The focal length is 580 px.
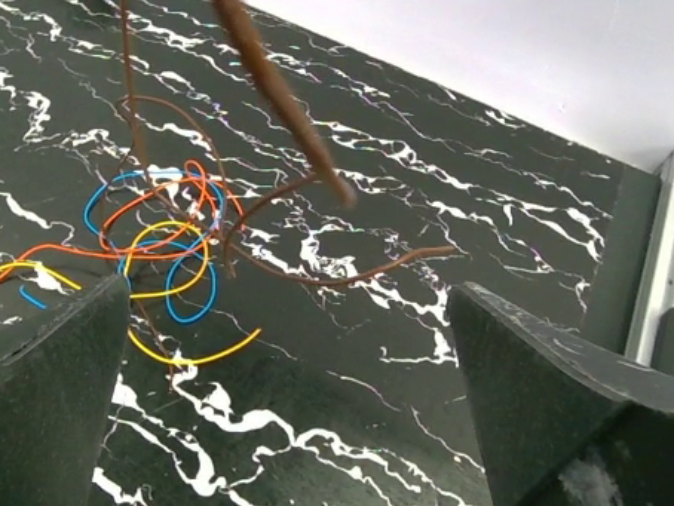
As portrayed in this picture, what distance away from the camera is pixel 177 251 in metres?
0.435

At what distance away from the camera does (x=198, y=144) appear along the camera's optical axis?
1.643 ft

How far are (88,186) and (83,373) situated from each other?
382 millimetres

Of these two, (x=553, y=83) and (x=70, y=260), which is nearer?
(x=70, y=260)

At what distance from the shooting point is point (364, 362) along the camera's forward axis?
409 mm

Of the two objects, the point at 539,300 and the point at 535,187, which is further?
the point at 535,187

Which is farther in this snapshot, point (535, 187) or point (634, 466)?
point (535, 187)

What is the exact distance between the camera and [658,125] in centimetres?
58.9

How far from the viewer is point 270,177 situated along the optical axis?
0.492m

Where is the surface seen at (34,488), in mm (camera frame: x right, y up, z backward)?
(-51, -40, -96)

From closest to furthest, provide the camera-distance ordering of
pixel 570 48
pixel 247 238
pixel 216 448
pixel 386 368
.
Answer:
1. pixel 216 448
2. pixel 386 368
3. pixel 247 238
4. pixel 570 48

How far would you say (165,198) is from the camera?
46.2cm

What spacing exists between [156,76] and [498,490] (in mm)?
520

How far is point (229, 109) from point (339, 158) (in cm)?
11.5

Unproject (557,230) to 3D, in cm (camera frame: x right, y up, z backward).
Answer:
(18.8, 2.0, -50.6)

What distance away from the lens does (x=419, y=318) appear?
43.6cm

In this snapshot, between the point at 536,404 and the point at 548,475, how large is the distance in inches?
0.44

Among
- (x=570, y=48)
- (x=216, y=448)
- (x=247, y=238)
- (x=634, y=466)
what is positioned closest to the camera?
(x=634, y=466)

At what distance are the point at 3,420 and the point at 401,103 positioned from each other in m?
0.530

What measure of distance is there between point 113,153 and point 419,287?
0.915 feet

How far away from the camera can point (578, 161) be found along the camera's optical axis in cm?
56.2

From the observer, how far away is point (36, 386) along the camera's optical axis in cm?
9.5

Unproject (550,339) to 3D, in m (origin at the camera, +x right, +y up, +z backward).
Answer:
(0.038, -0.015, -0.108)
